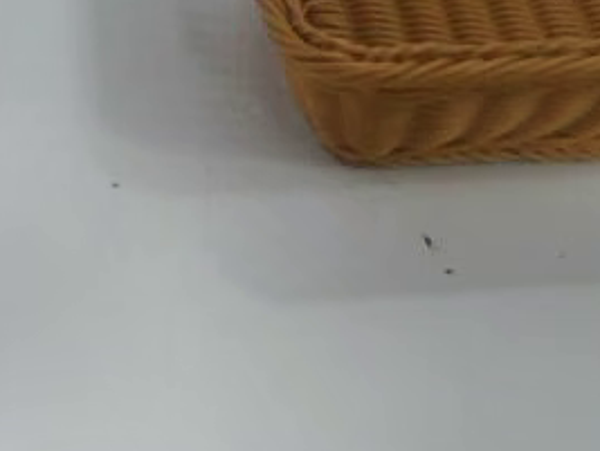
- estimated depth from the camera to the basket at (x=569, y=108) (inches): 14.4
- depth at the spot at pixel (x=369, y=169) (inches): 15.7
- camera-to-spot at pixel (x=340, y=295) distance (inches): 14.3
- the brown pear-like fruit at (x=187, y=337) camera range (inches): Not visible.
